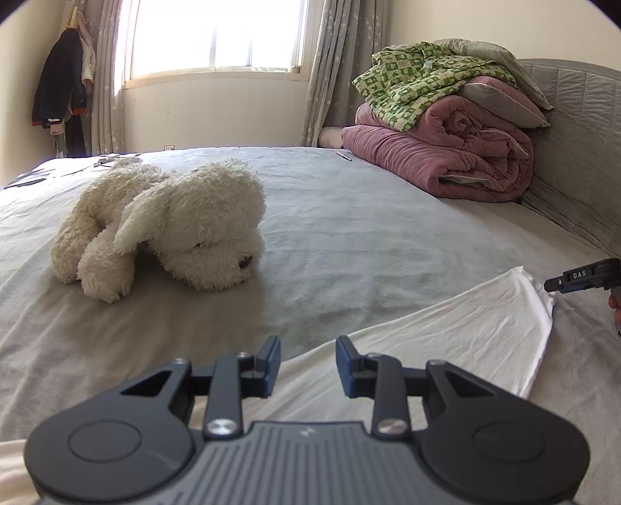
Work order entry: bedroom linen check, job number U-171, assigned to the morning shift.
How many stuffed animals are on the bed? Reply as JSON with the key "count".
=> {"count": 1}
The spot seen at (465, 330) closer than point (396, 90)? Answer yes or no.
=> yes
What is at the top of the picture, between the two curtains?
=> A window
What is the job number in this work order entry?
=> The job number is U-171.
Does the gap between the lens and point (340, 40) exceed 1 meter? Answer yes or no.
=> yes
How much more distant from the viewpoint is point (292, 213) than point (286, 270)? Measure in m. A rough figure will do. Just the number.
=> 0.16
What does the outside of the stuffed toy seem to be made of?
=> Fluffy, curly plush fabric
